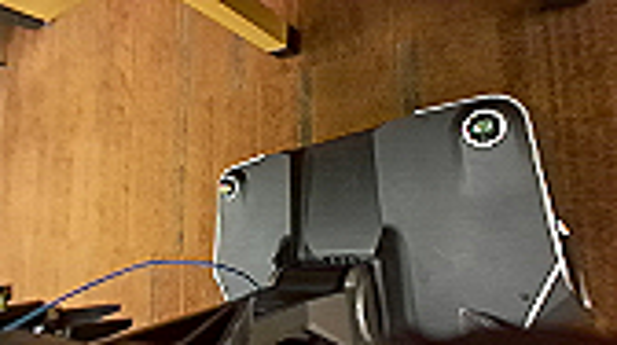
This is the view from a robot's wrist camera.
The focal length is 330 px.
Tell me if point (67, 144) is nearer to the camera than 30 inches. no
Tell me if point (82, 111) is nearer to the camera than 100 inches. yes
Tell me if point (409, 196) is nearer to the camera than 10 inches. no
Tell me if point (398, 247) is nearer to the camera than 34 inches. yes
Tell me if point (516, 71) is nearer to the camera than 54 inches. yes
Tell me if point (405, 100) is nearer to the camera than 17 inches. no
